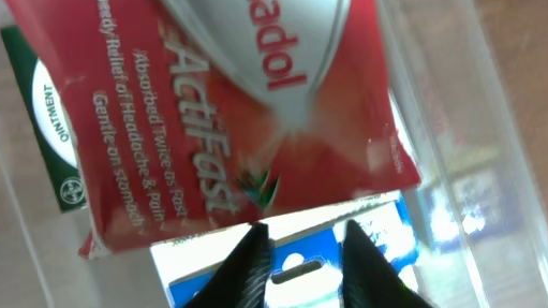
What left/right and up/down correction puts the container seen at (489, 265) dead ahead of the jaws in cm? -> The offset is 9.7 centimeters right and 7.2 centimeters down.
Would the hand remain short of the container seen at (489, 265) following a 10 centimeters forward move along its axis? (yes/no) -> No
